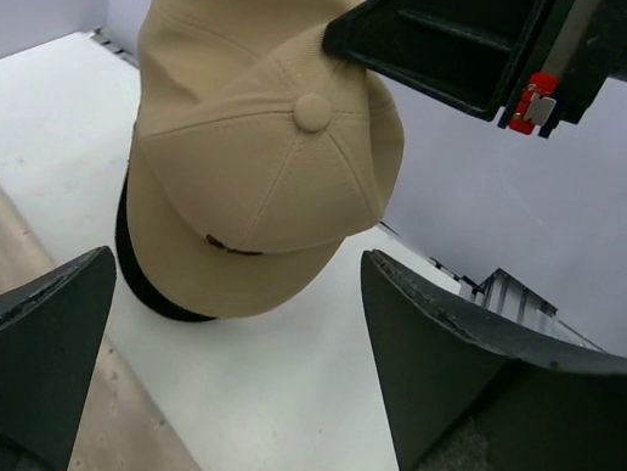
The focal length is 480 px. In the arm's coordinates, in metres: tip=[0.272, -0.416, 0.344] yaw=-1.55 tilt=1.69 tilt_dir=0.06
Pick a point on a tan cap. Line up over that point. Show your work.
Tan cap: at (266, 151)
Going straight down, the gripper lands at: (163, 428)
Gap right in the picture ≈ 0.015 m
Gap up in the picture ≈ 0.078 m
Picture right, in the arm's axes = (cos(yaw), sin(yaw)) = (cos(-1.55), sin(-1.55)) = (0.021, -1.000)
Picture up, in the arm's axes = (-sin(yaw), cos(yaw)) = (1.000, 0.021)
Move = gap right × picture right + gap up × picture up = 0.015 × (0.021, -1.000) + 0.078 × (1.000, 0.021) = (0.078, -0.013) m
Goal = tip + move = (0.272, -0.416) + (0.078, -0.013) = (0.350, -0.429) m
Distance to move = √(0.078² + (-0.013)²) = 0.079 m
Lined up before moving (within 0.02 m)? 0.079 ≥ 0.02, so no
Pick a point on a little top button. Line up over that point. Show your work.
Little top button: at (312, 111)
Going straight down, the gripper lands at: (163, 428)
Gap right in the picture ≈ 0.028 m
Gap up in the picture ≈ 0.082 m
Picture right, in the arm's axes = (cos(yaw), sin(yaw)) = (cos(-1.55), sin(-1.55)) = (0.021, -1.000)
Picture up, in the arm's axes = (-sin(yaw), cos(yaw)) = (1.000, 0.021)
Move = gap right × picture right + gap up × picture up = 0.028 × (0.021, -1.000) + 0.082 × (1.000, 0.021) = (0.083, -0.026) m
Goal = tip + move = (0.272, -0.416) + (0.083, -0.026) = (0.355, -0.442) m
Distance to move = √(0.083² + (-0.026)²) = 0.087 m
Lined up before moving (within 0.02 m)? 0.087 ≥ 0.02, so no
